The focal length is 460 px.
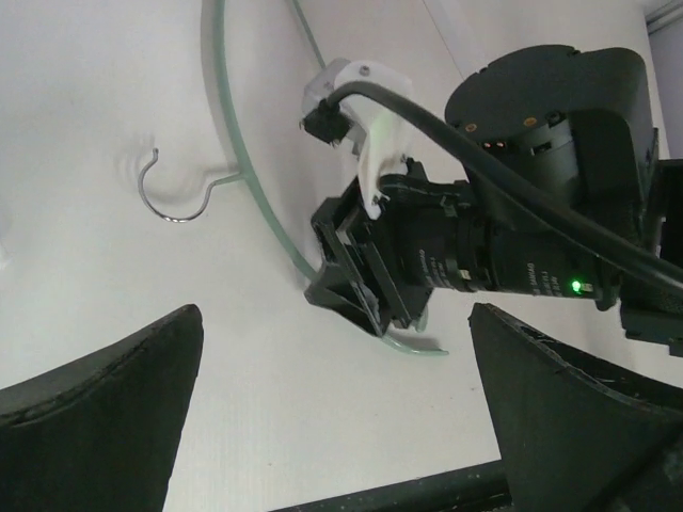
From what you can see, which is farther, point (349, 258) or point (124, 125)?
point (124, 125)

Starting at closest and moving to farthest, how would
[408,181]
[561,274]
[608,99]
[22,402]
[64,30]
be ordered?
[22,402]
[608,99]
[561,274]
[408,181]
[64,30]

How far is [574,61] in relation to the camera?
0.551 feet

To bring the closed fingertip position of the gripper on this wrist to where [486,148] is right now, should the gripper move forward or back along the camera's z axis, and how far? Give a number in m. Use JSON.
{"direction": "forward", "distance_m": 0.019}

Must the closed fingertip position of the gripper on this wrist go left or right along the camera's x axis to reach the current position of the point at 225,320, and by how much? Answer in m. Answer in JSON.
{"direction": "left", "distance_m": 0.082}

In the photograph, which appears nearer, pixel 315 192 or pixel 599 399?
pixel 599 399

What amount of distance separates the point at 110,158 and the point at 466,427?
377 mm

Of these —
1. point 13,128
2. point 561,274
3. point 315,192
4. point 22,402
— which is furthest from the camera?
point 315,192

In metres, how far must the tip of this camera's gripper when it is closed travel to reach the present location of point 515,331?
0.057

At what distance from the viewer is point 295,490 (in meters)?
0.335

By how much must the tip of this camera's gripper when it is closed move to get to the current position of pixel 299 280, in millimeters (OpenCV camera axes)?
(-32, 1, 218)

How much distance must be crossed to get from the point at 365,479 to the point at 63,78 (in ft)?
1.203

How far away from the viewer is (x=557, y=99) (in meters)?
0.161

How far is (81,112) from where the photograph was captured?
0.304 metres

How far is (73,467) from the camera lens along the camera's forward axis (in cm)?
7.7

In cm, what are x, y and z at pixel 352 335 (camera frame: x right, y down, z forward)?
(0.9, 6.6, 38.3)

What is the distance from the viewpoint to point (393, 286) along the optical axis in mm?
266

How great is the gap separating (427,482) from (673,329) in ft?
0.930

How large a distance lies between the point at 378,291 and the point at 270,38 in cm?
25.0

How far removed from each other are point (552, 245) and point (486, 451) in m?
0.305

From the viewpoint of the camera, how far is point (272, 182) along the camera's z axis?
0.369 m

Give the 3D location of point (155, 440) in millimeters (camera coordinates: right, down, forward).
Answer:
(-45, 45, 110)

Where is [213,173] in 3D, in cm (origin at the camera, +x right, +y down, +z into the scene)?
(-9.6, -6.2, 34.5)

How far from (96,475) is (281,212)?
0.295m

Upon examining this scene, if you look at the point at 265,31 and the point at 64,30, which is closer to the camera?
the point at 64,30

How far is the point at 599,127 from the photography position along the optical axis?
154 millimetres

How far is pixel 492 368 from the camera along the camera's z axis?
12.9 cm
